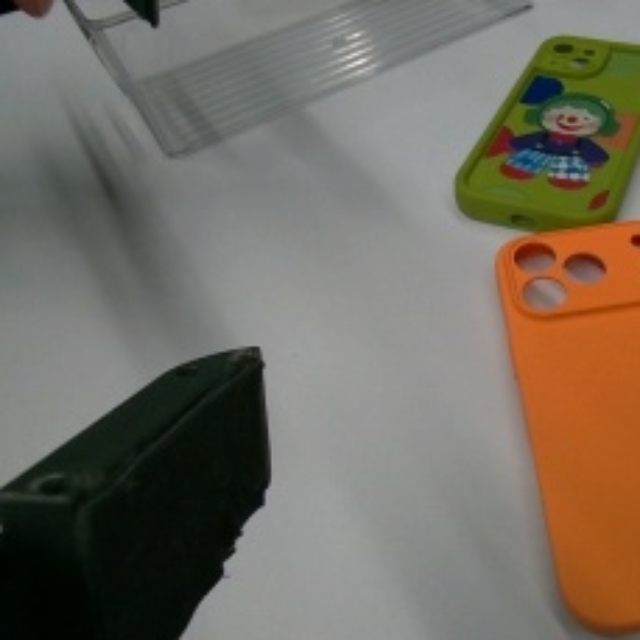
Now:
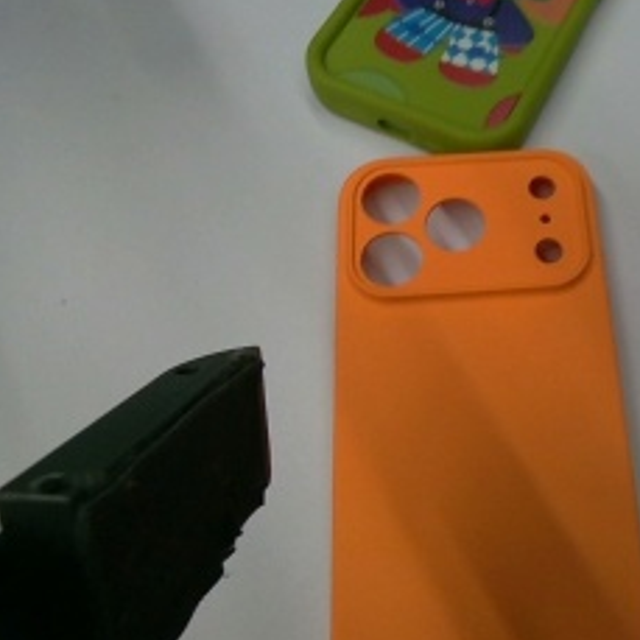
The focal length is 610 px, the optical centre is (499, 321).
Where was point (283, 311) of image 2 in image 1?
[461, 344]
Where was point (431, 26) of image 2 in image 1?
[537, 158]
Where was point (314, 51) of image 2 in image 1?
[460, 178]
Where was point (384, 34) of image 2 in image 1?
[505, 166]
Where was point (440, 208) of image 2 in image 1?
[570, 260]
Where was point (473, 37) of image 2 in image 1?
[567, 161]
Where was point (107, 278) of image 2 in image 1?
[324, 336]
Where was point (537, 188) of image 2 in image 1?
[636, 242]
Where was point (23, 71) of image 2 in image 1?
[245, 217]
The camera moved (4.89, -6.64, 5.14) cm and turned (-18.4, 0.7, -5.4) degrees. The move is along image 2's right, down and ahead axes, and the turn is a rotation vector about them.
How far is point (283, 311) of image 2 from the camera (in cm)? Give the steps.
Match in image 1: (461, 344)
Lens distortion: small
With the camera's turn undone = (461, 344) rotated by (18.4, -0.7, 5.4) degrees = (459, 139)
Parallax in x = 459 - 283 = 176 px
Pixels from centre = 459 - 499 = -40 px
Depth = (focal length * move right - pixels from centre * move ahead) / parallax = (610 * 4.89 - (-40) * 5.14) / 176 = (2982.9 - (-205.6)) / 176 = 3188.5 / 176 = 18.1 cm
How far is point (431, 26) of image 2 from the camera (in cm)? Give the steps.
Match in image 1: (537, 158)
Lens distortion: small
With the camera's turn undone = (537, 158) rotated by (18.4, -0.7, 5.4) degrees = (563, -75)
Parallax in x = 563 - 431 = 132 px
Pixels from centre = 563 - 499 = 64 px
Depth = (focal length * move right - pixels from centre * move ahead) / parallax = (610 * 4.89 - 64 * 5.14) / 132 = (2982.9 - 328.96) / 132 = 2653.94 / 132 = 20.1 cm
